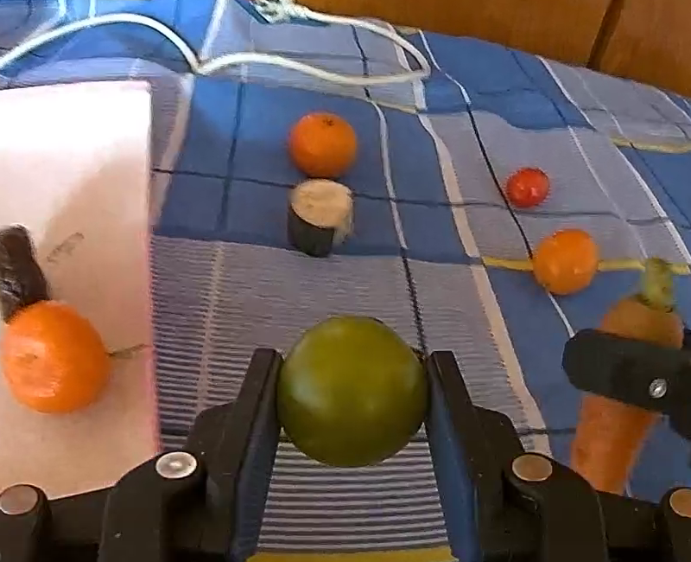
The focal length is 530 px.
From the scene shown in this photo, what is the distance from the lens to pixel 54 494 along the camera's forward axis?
0.152 m

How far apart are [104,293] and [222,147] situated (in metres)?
0.130

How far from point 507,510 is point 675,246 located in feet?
1.074

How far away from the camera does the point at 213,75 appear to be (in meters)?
0.333

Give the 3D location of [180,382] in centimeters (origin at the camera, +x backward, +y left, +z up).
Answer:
(-19.7, 6.4, -4.0)

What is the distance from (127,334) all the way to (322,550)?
0.113m

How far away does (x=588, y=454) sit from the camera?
15.6cm

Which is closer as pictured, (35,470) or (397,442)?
(397,442)

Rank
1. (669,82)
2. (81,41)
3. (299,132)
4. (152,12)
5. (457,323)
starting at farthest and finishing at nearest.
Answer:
(669,82) → (152,12) → (81,41) → (299,132) → (457,323)

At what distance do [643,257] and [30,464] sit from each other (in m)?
0.347

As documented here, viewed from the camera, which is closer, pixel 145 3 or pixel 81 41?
pixel 81 41

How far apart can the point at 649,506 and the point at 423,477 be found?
12.3cm

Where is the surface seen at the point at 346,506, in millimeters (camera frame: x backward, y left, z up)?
(-175, 0, -79)

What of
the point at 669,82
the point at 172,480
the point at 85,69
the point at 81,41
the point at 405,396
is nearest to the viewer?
the point at 172,480

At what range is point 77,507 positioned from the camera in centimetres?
7.2

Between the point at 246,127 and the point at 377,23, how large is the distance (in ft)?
0.710

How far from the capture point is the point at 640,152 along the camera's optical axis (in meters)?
0.406

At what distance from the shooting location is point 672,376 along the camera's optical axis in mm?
112

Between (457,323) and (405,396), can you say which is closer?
(405,396)

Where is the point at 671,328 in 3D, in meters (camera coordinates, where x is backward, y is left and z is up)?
(-0.142, -0.100, -0.017)

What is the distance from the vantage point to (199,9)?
1.361 feet

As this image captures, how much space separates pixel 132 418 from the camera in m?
0.179

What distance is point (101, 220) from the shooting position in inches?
9.58
